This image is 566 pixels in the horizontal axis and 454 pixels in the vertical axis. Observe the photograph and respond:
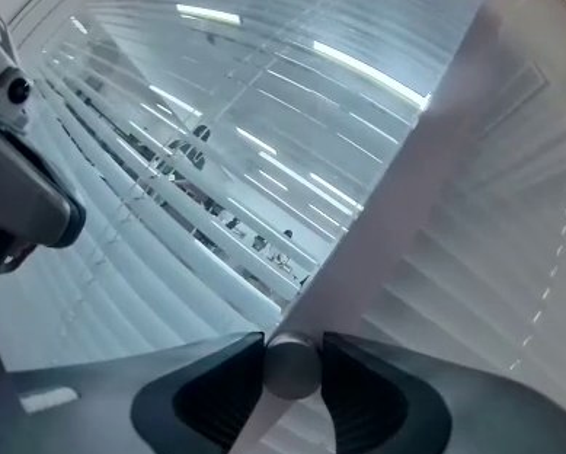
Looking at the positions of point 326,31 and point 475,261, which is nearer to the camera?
point 475,261

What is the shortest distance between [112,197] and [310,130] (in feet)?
0.64

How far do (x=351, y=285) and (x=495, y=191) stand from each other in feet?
0.56

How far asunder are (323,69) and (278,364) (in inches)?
9.39

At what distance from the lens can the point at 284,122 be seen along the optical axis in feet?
0.58

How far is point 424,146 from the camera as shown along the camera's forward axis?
0.11m

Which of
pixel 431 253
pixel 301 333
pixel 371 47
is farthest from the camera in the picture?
pixel 371 47

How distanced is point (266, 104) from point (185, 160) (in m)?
0.09

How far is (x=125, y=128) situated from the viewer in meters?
0.20

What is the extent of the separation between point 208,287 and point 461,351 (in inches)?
8.09

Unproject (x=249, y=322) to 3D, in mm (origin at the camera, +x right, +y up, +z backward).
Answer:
(-24, -68, -150)

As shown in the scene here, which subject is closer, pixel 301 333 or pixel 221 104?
pixel 301 333

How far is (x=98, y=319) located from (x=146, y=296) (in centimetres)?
6.7

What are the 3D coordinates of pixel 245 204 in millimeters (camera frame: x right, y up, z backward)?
(-29, 17, -167)

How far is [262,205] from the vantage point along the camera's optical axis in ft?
0.54

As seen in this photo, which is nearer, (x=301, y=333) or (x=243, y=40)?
(x=301, y=333)

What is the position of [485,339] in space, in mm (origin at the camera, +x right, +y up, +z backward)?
(164, -93, -127)

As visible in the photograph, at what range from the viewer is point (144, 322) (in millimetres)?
158

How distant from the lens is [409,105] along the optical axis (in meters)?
0.17

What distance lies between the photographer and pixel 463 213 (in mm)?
146

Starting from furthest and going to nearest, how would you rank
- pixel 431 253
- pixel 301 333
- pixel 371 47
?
pixel 371 47, pixel 431 253, pixel 301 333

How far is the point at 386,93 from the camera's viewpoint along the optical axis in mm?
171

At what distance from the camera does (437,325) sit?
0.14 metres
